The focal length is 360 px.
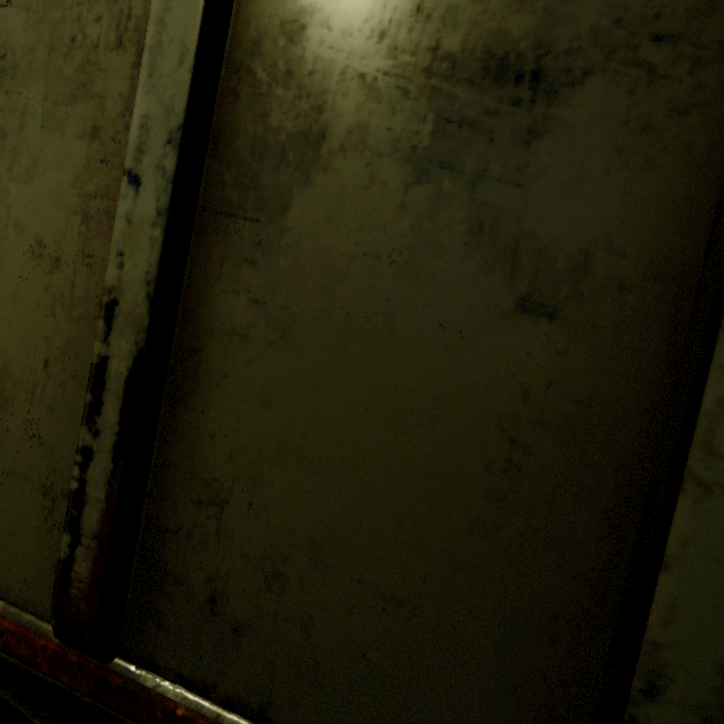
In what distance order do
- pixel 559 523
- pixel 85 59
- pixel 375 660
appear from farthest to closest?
pixel 85 59, pixel 375 660, pixel 559 523

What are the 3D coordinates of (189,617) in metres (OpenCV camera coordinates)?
(-0.41, 0.60, 0.85)

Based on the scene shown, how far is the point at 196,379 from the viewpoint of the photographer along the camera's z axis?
2.79ft

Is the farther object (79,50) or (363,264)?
(79,50)

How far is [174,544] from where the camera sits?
2.83 ft

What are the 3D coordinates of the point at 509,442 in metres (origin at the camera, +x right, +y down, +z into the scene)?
(0.28, 0.15, 0.69)

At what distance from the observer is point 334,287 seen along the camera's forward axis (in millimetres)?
772

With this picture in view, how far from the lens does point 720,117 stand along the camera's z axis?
2.02ft

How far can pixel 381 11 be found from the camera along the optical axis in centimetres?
75

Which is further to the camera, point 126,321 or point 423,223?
point 126,321

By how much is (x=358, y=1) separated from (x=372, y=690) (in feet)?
4.72

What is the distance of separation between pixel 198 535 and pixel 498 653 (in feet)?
2.23

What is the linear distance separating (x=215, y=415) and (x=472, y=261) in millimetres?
653

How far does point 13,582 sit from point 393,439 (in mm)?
1125

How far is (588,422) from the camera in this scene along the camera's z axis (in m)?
0.66

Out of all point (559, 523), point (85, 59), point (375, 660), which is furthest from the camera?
point (85, 59)

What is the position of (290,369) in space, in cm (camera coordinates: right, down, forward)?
(-16, 2, 80)

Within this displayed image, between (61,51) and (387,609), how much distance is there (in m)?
1.57

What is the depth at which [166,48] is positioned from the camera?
2.55ft

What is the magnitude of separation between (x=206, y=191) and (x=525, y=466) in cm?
91

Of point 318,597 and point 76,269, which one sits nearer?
point 318,597

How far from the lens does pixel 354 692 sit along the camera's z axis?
0.76 metres

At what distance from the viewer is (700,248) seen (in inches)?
24.4
